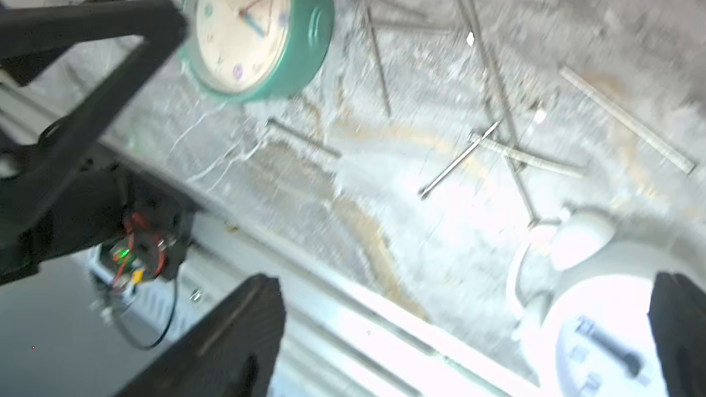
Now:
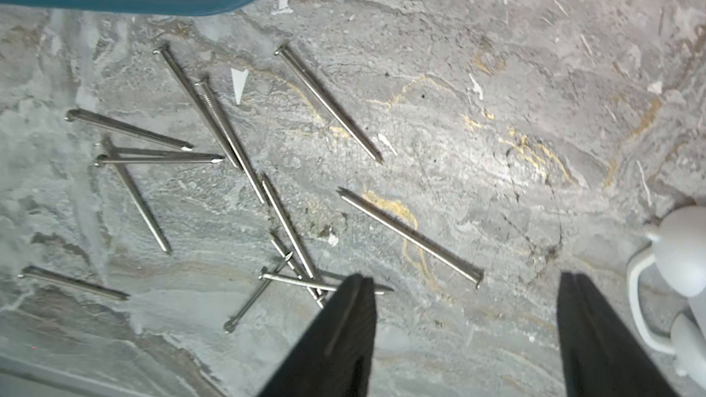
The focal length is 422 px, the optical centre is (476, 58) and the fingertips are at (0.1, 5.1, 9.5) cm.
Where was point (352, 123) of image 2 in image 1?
[583, 1]
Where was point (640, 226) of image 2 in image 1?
out of view
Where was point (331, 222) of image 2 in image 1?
[542, 97]
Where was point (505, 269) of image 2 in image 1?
out of view
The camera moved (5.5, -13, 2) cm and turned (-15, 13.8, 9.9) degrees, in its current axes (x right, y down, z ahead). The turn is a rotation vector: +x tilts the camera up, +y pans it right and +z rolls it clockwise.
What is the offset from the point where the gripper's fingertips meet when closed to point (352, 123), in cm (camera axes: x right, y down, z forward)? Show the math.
Match in image 1: (583, 1)
Lens distortion: small
Corrected for the turn = (583, 1) rotated by (15, -13.8, -9.9) degrees = (461, -125)
Disparity in y = -125 - 123 = -248 px
Pixels from centre = -125 - 58 = -183 px
Depth = (focal length × move down - pixels from centre × move ahead) / disparity = (422 × (-13) - (-183) × 2) / (-248) = (-5486 - (-366)) / (-248) = -5120 / (-248) = 20.6 cm
Right of the camera ≈ -6.0 cm
Down from the camera ≈ 3.0 cm
From the fingertips = (right, down, depth) - fingertips = (-6.0, 3.0, 20.6) - (0.1, 5.1, 9.5) = (-6.1, -2.1, 11.1) cm
Between the fingers? no
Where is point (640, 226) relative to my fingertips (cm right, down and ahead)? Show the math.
Match in image 1: out of view, so can't triangulate
Depth ≈ 20.3 cm
Right of the camera ≈ 7.9 cm
Down from the camera ≈ 7.5 cm
From the fingertips = (right, down, depth) - fingertips = (7.9, 7.5, 20.3) - (0.1, 5.1, 9.5) = (7.8, 2.4, 10.8) cm
Between the fingers? no
